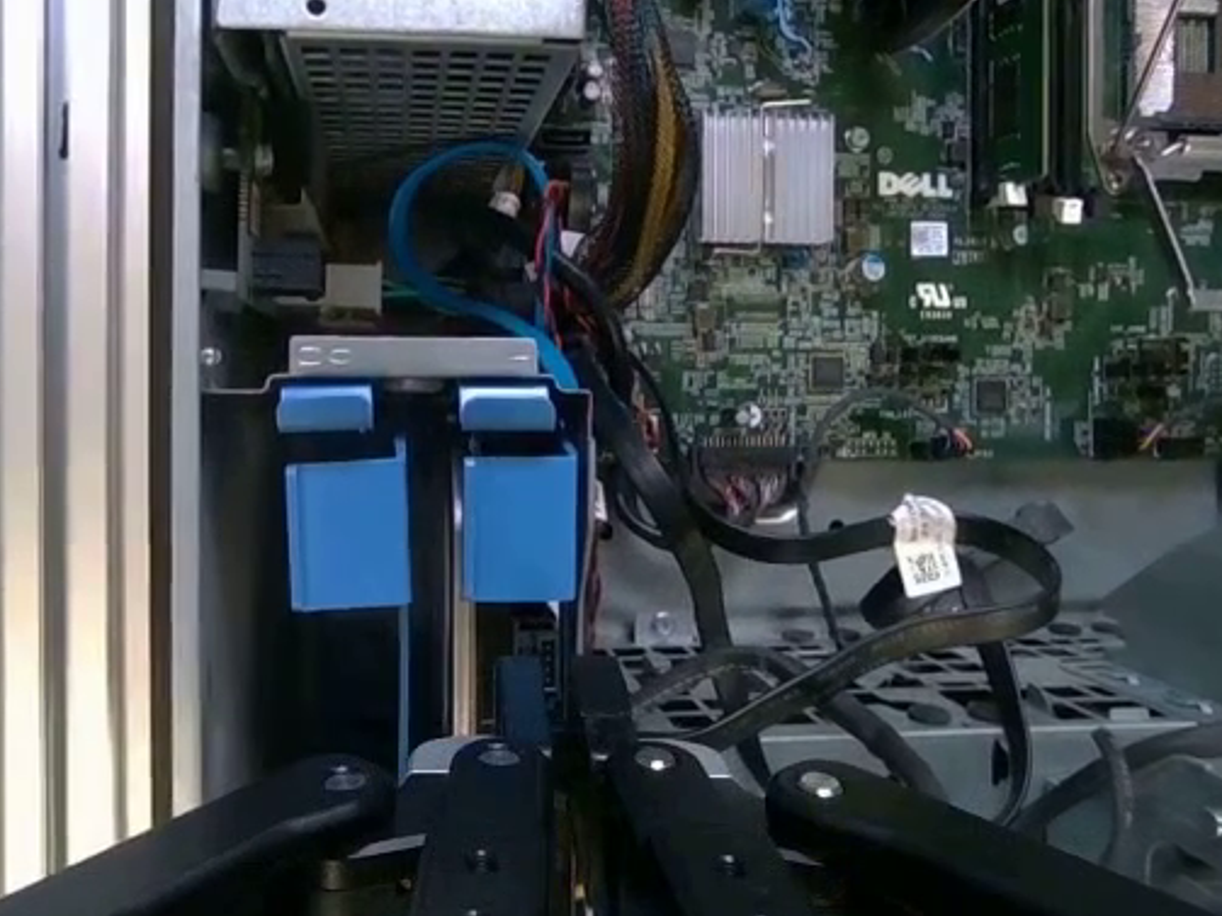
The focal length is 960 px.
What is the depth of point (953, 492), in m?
0.330
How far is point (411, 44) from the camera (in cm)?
16.4
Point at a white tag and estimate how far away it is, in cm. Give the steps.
Position in the image: (919, 550)
Opposite edges: (919, 497), (933, 593)
Span in pixels = sqrt((933 - 919)^2 + (593 - 497)^2) = 97 px
Real span: about 2.1 cm
Depth = focal length * real span / span in pixels = 960 * 2.1 / 97 = 20.8 cm
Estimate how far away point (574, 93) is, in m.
0.302
